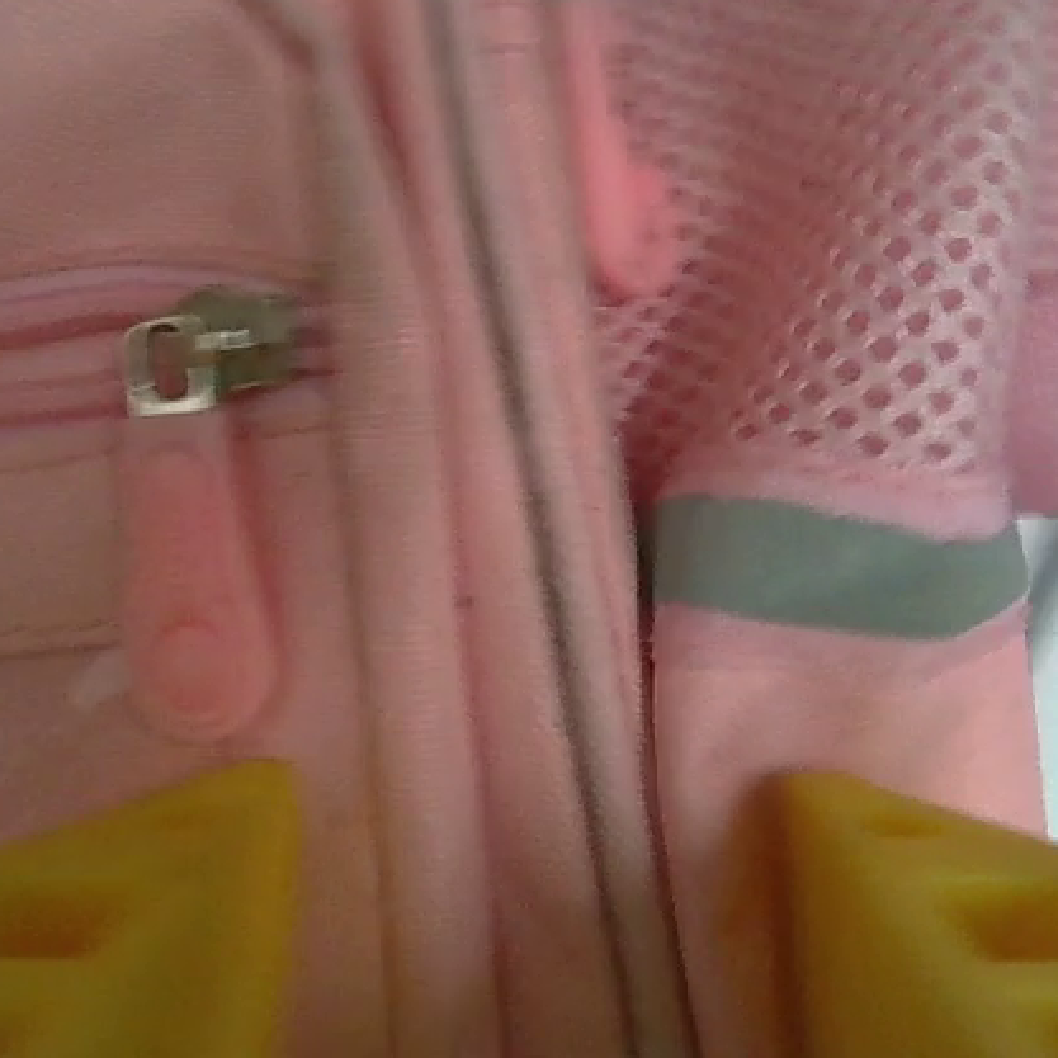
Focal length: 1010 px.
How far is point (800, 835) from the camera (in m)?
0.082
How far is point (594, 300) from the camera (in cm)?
10.0
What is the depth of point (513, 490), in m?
0.089
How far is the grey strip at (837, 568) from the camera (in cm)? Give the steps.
Physical size: about 3.5 cm
Endpoints: (650, 552), (1026, 586)
Apparent size = sqrt((1026 - 650)^2 + (586 - 552)^2) = 378 px
Depth = focal length * physical size / apparent size = 1010 * 3.5 / 378 = 9.4 cm
